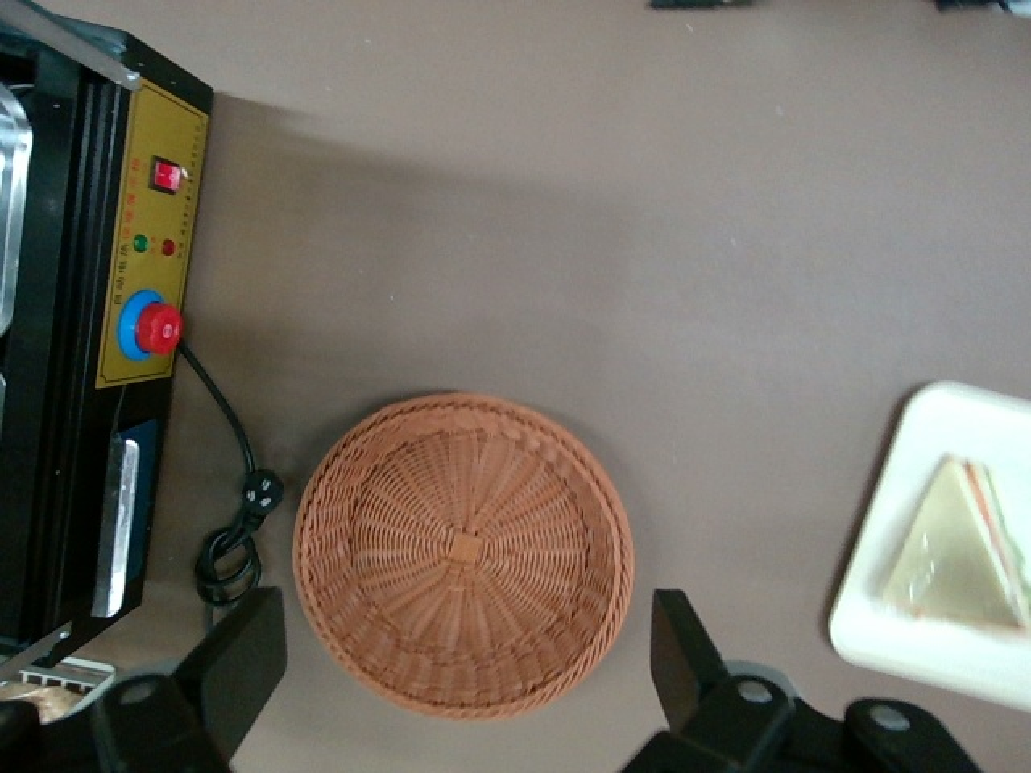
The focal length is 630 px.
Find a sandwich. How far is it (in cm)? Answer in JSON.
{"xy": [957, 570], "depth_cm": 55.7}
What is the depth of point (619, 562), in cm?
51.9
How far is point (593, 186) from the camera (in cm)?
53.6
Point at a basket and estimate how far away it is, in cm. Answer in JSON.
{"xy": [463, 551], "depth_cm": 57.1}
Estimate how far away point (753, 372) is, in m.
0.550
